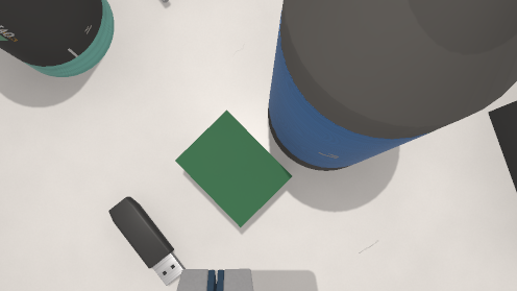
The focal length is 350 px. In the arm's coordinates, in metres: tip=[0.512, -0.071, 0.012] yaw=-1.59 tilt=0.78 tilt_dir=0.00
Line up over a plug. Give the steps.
Plug: pixel (146, 239)
Where the gripper would land if lowered vertically: (231, 249)
Offset right in the image ≈ -0.042 m
Offset up in the image ≈ 0.006 m
Image right, in the arm's axes = (cos(yaw), sin(yaw)) = (cos(-1.59), sin(-1.59)) = (-0.019, -1.000)
Image up, in the arm's axes = (-sin(yaw), cos(yaw)) = (1.000, -0.019)
Move = offset right * image right + offset up * image up = -0.042 * (-0.019, -1.000) + 0.006 * (1.000, -0.019) = (0.007, 0.042) m
New position = tip + move = (0.512, -0.071) + (0.007, 0.042) = (0.519, -0.029) m
Length of the move = sqrt(0.007^2 + 0.042^2) = 0.043 m
Lined up before the move (within 0.02 m)? 0.043 >= 0.02, so no
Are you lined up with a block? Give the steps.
Block: pixel (234, 168)
Where the gripper would land if lowered vertically: (231, 249)
Offset right in the image ≈ 0.003 m
Offset up in the image ≈ 0.040 m
Image right, in the arm's axes = (cos(yaw), sin(yaw)) = (cos(-1.59), sin(-1.59)) = (-0.019, -1.000)
Image up, in the arm's axes = (-sin(yaw), cos(yaw)) = (1.000, -0.019)
Move = offset right * image right + offset up * image up = 0.003 * (-0.019, -1.000) + 0.040 * (1.000, -0.019) = (0.040, -0.004) m
New position = tip + move = (0.512, -0.071) + (0.040, -0.004) = (0.552, -0.075) m
Length of the move = sqrt(0.040^2 + (-0.004)^2) = 0.040 m
Lined up (within 0.02 m)? 0.040 >= 0.02, so no
